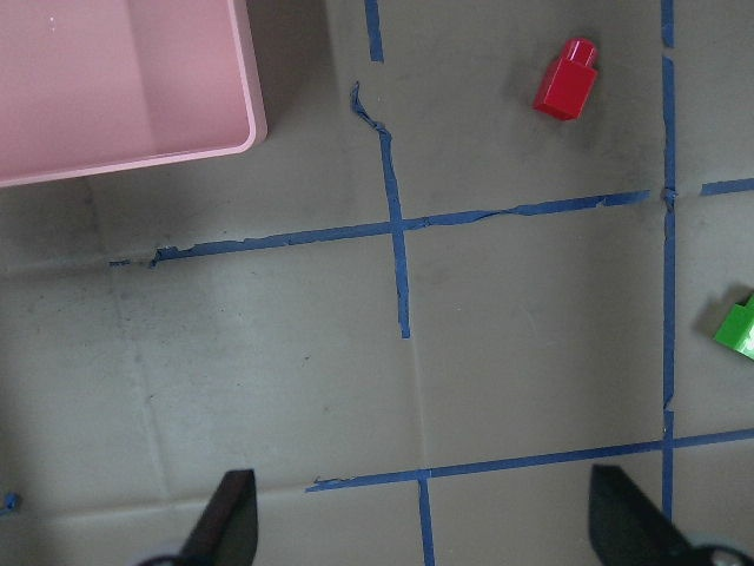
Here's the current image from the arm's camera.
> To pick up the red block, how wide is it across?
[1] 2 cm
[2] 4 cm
2
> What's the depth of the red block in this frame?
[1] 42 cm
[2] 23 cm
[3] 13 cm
1
